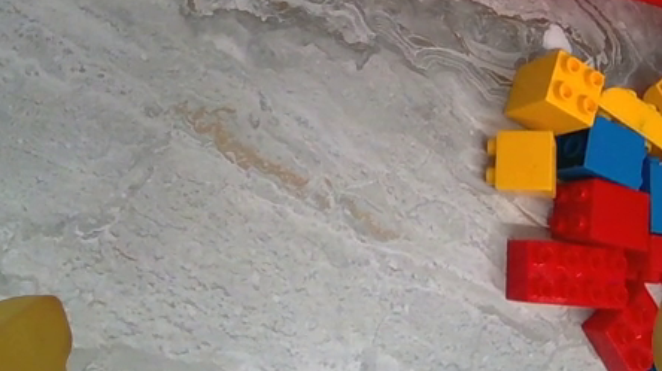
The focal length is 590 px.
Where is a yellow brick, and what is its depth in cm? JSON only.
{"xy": [556, 91], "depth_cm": 30.1}
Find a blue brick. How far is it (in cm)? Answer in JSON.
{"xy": [606, 151], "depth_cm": 31.5}
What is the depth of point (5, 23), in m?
0.255
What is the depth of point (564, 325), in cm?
31.9
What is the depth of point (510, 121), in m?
0.336
